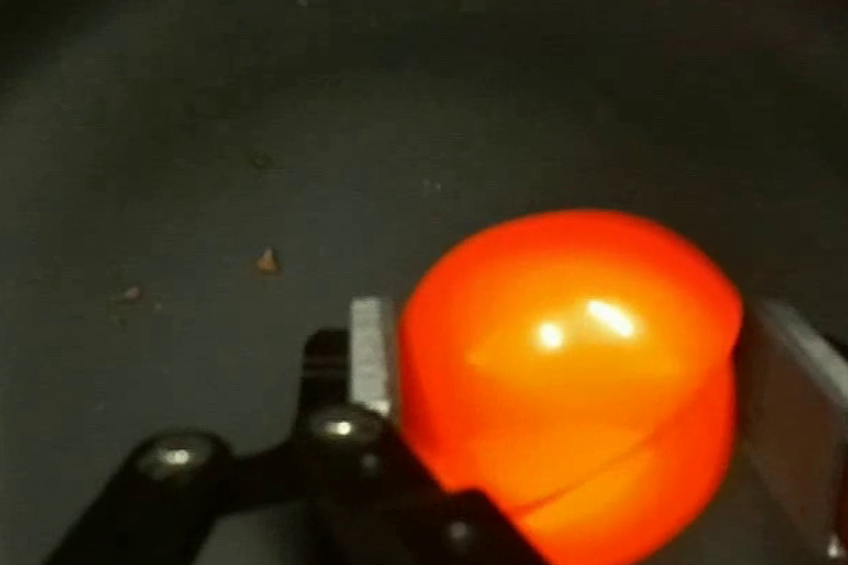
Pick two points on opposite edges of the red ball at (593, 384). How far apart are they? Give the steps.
Physical size ≈ 5.6 cm
Edge pixels: (435, 265), (719, 479)
Size in the image = √((719 − 435)² + (479 − 265)²) = 356 px
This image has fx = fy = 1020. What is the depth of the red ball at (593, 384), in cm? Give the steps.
Depth = focal length × physical size ÷ size in the image = 1020 × 5.6 ÷ 356 = 16.0 cm
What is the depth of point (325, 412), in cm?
12.5
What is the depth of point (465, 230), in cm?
19.5
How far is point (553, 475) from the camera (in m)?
0.151
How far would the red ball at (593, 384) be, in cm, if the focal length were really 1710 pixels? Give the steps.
Depth = focal length × physical size ÷ size in the image = 1710 × 5.6 ÷ 356 = 26.9 cm
